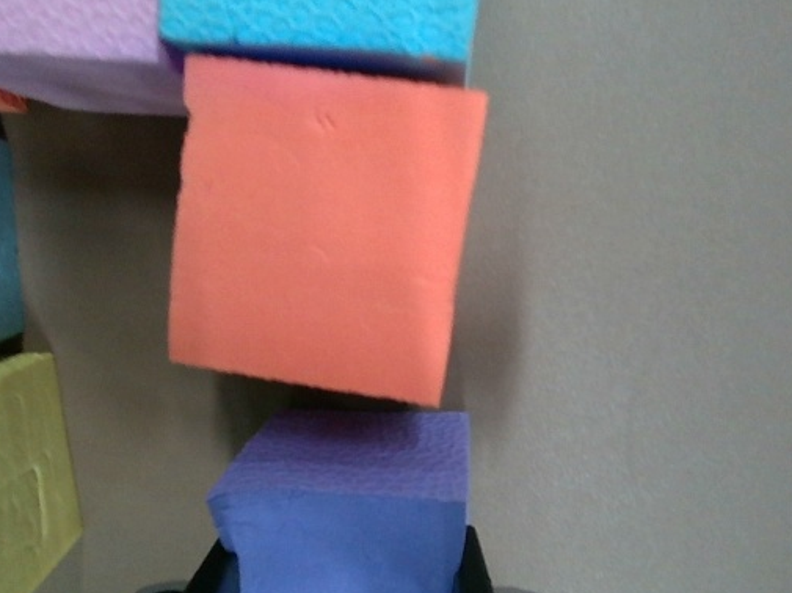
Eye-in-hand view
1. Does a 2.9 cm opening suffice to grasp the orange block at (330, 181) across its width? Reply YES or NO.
NO
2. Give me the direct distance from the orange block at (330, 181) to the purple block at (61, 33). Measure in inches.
The distance is about 2.2 in.
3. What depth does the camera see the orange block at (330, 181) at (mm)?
Somewhere near 116 mm.
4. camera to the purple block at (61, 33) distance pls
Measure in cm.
Maybe 11.3 cm.
